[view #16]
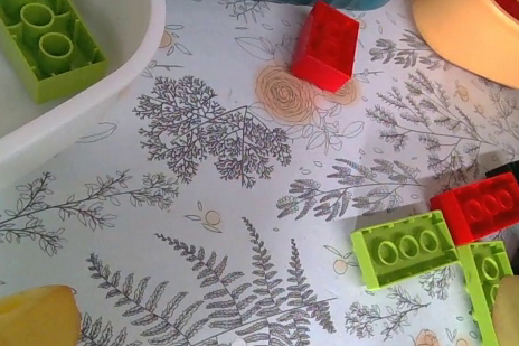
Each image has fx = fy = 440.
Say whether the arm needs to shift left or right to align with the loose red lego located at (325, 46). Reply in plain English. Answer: Going by the photo, right.
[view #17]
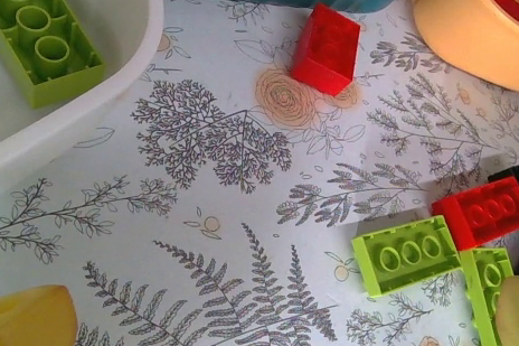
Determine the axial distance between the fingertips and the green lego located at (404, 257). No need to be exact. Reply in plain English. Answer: Approx. 5 inches.
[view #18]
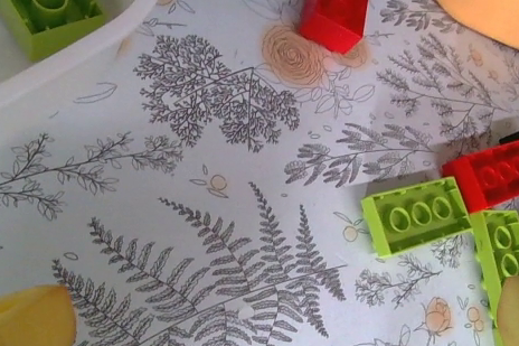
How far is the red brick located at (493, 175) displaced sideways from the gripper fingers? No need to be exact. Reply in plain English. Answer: Close to 5 inches right.
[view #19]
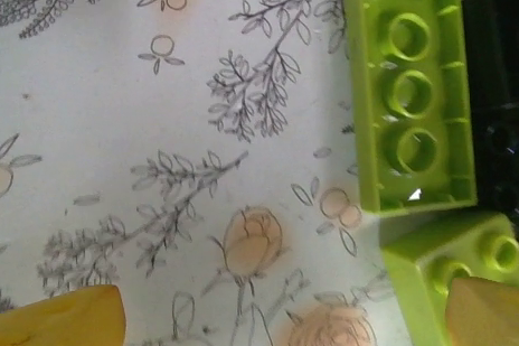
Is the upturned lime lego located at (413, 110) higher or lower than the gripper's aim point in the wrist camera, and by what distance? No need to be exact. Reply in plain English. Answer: 1 inch up relative to the gripper axis.
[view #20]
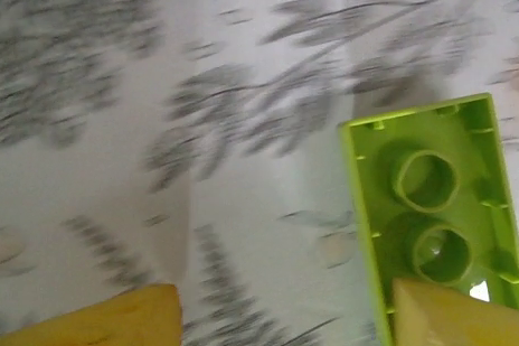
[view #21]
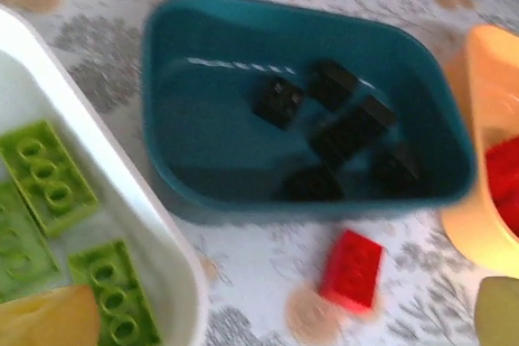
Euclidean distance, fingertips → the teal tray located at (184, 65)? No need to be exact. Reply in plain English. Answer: Something like 11 inches.
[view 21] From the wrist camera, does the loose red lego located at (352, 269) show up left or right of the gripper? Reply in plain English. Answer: Pretty sure it's right.
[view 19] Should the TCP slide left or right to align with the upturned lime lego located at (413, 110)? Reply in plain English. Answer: Should be right.
